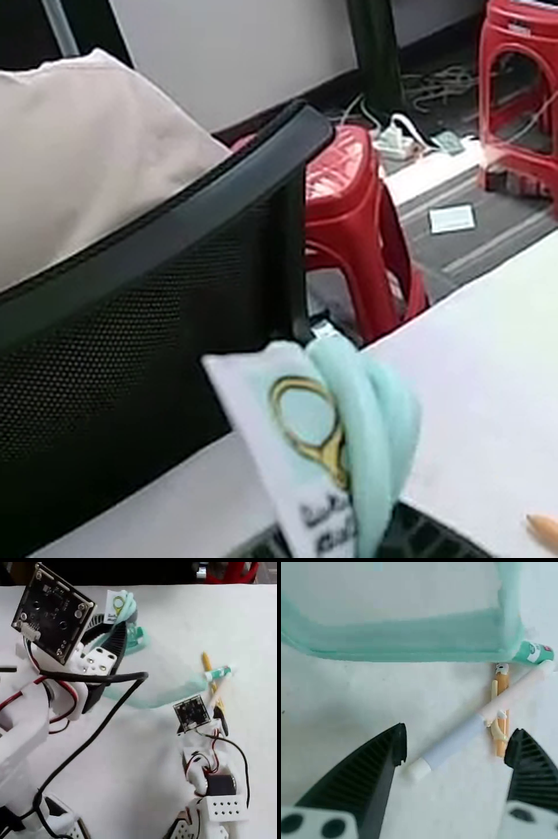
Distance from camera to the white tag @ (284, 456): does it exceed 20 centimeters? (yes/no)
No
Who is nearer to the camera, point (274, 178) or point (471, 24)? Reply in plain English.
Point (274, 178), by the look of it.
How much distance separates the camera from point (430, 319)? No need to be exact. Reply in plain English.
Roughly 67 centimeters from the viewpoint.
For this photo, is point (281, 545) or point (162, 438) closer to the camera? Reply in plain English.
Looks like point (281, 545).
